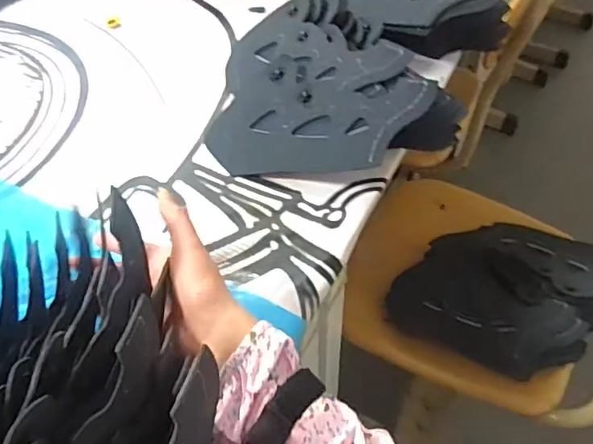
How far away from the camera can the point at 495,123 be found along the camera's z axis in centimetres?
142.2

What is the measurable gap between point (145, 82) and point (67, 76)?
94mm

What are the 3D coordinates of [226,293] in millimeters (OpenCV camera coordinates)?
(-47, 48, 363)

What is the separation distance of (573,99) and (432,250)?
840 mm

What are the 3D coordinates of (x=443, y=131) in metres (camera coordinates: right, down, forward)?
(0.139, -0.087, 0.512)

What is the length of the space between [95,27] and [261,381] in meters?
0.530

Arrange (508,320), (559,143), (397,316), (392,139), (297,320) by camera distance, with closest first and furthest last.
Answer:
(297,320) < (392,139) < (508,320) < (397,316) < (559,143)

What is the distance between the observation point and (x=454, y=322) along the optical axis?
2.370ft

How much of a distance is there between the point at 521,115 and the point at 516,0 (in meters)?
0.917

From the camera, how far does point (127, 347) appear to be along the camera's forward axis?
293 mm

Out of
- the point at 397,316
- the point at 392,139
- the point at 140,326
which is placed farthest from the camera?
the point at 397,316

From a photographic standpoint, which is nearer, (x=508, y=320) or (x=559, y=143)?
(x=508, y=320)

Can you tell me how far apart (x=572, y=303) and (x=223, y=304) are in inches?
19.52

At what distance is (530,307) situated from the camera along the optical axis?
2.226ft

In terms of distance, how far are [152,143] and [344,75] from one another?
20.9 centimetres

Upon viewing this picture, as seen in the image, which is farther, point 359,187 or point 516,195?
point 516,195

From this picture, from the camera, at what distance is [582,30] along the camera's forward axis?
1.591m

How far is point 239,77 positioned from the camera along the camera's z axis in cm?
57.0

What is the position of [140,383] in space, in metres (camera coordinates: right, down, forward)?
(-0.090, 0.093, 0.312)

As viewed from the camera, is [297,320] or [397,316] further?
[397,316]

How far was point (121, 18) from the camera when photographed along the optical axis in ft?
2.203

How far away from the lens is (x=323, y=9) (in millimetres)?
556

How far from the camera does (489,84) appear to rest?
0.783 m
